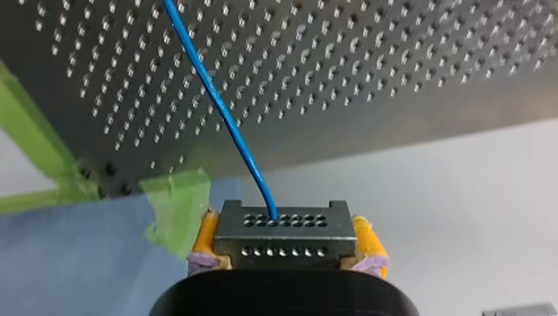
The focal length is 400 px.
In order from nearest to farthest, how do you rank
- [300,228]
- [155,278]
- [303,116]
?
[300,228]
[303,116]
[155,278]

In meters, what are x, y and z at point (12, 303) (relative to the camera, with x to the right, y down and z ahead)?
(-0.389, 0.195, 0.574)

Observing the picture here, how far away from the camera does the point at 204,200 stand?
425 millimetres

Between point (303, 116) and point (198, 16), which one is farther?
point (303, 116)

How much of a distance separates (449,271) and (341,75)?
50.1 centimetres

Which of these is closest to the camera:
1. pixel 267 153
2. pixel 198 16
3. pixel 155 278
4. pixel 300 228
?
pixel 300 228

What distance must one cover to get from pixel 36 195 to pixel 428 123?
41.9 cm

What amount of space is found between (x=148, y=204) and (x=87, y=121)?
0.716ft

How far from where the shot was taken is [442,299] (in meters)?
0.71

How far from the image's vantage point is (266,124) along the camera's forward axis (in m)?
0.37

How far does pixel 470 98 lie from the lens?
0.36 metres

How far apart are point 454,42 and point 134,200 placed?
440 millimetres

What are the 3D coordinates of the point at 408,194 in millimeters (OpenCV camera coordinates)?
(173, 34, 537)

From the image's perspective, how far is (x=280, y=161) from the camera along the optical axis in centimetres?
40.3

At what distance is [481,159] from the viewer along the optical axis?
0.49 m

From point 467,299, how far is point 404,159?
379 millimetres

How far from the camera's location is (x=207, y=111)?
358 millimetres

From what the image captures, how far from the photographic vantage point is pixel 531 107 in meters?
0.36

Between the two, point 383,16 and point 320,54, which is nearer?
point 383,16

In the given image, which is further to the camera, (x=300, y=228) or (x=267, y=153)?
(x=267, y=153)

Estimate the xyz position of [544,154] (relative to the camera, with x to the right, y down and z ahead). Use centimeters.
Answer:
(32.7, -1.8, 49.4)

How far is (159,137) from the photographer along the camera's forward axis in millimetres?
378

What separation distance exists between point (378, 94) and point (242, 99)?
0.393 feet
